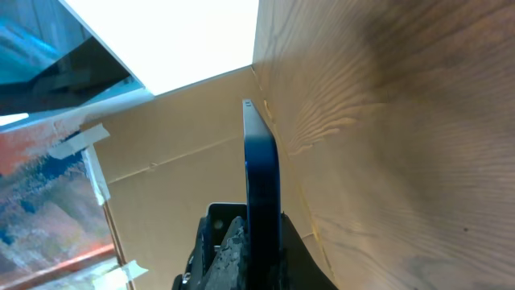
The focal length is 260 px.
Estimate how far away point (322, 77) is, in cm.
41.3
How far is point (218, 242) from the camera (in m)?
0.236
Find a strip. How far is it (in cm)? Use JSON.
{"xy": [95, 133], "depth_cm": 83.1}
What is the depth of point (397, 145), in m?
0.294
